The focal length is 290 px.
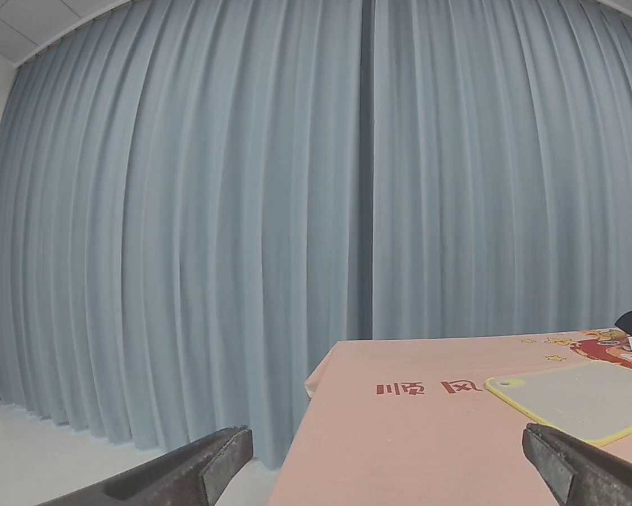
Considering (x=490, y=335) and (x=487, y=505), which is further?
(x=490, y=335)

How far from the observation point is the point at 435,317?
1.11 metres

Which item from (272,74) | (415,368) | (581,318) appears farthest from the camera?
(272,74)

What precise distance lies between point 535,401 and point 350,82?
1.38 meters

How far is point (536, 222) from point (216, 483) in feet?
4.62

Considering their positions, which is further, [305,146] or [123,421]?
[123,421]

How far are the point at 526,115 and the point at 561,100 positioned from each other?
259 millimetres

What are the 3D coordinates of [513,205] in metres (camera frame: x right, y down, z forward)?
(0.834, -0.226, 1.071)

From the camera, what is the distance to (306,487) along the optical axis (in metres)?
0.18

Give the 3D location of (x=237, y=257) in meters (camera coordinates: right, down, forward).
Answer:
(-0.347, 0.015, 1.303)

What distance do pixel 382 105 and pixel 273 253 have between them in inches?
30.98

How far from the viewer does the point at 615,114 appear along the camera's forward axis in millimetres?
1006

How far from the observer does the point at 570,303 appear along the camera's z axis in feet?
3.27

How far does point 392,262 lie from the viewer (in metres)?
1.13

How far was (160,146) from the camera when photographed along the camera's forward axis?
1.39 m

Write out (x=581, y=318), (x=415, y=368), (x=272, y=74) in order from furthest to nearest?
(x=272, y=74)
(x=581, y=318)
(x=415, y=368)

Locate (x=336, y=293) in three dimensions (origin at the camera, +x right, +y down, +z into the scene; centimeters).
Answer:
(8.1, 15.9, 115.6)

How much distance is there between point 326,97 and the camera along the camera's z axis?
1262 mm

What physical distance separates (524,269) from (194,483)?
135.0 centimetres

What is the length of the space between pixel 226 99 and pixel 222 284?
0.87 metres

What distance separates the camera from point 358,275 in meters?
1.17

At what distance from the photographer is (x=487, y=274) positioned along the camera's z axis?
1.08 metres
